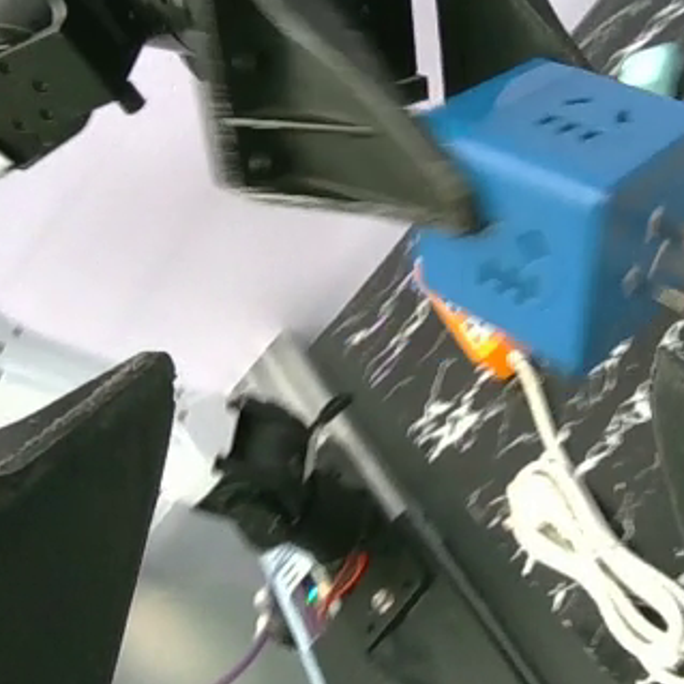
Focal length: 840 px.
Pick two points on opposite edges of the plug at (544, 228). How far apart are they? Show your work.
Actual span ≈ 7.9 cm
Opposite edges: (516, 340), (586, 70)
Apparent span = √((586 − 516)² + (340 − 70)²) = 279 px
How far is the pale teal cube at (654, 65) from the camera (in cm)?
72.4
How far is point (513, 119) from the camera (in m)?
0.218
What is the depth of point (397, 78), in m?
0.303
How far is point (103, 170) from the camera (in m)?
0.790
